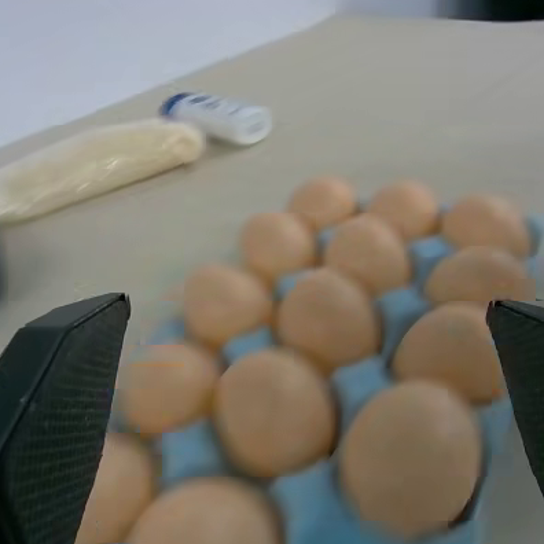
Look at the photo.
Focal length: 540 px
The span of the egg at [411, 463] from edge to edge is 3.9 cm.
